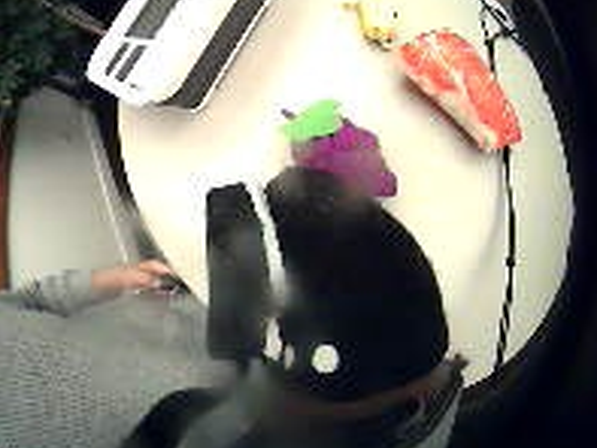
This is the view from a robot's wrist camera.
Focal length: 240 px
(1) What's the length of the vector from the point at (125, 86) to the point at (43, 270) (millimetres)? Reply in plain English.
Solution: approx 1078 millimeters
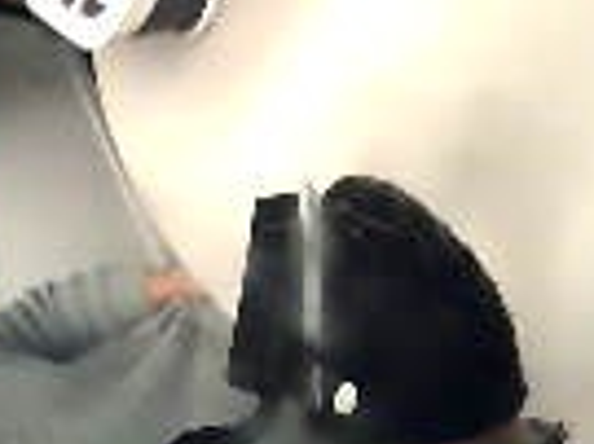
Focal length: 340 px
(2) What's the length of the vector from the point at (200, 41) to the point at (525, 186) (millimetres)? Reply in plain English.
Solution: approx 306 millimeters
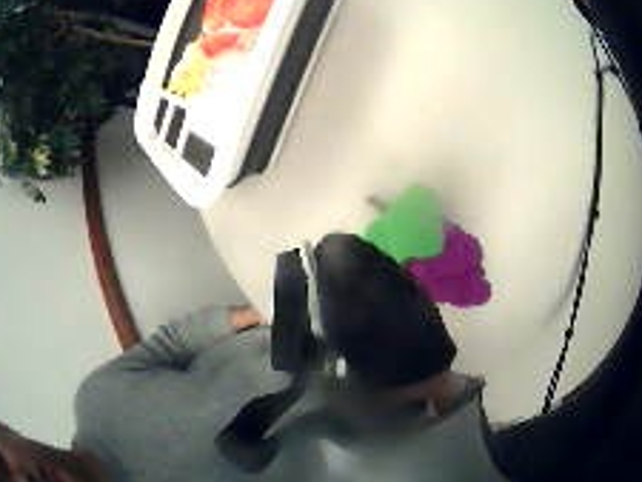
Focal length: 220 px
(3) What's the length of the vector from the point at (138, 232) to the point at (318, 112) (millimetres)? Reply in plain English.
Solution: approx 1357 millimeters
